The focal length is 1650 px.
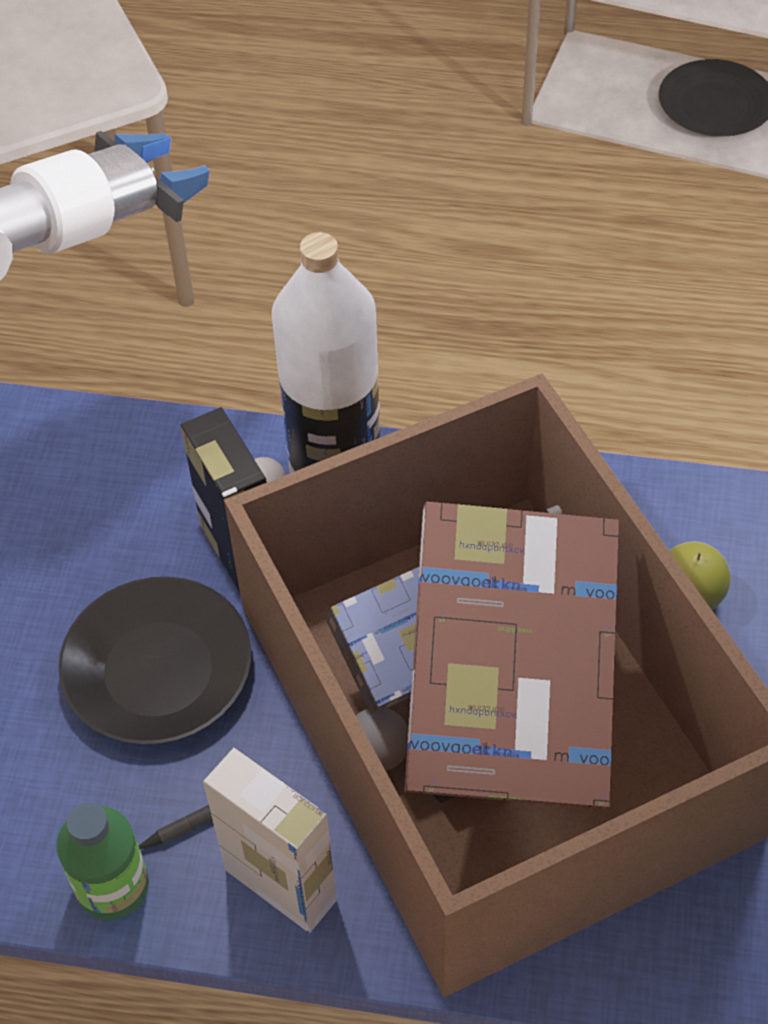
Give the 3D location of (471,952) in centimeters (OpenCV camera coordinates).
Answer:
(6.6, 33.0, 123.4)

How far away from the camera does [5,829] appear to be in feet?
4.518

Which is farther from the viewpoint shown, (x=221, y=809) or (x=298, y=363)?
(x=298, y=363)

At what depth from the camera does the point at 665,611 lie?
4.416ft

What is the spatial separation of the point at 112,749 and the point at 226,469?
0.858 ft

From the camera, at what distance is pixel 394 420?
8.877 ft

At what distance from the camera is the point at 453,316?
2.834 meters

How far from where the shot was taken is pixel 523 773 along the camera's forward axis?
126.0cm

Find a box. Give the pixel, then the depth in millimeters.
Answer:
(272, 839), 1205 millimeters

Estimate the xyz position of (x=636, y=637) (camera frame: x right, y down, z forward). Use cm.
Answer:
(21.9, 10.9, 143.0)

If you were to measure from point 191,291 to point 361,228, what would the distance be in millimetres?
341

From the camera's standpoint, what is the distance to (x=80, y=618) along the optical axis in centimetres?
146.7

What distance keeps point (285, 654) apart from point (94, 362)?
5.010 ft

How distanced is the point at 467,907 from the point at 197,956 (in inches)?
10.62

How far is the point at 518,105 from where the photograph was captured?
3140 mm

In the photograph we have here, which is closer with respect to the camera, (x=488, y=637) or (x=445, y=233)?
(x=488, y=637)

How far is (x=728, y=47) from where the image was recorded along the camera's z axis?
10.576 ft

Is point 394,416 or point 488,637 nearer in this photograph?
point 488,637
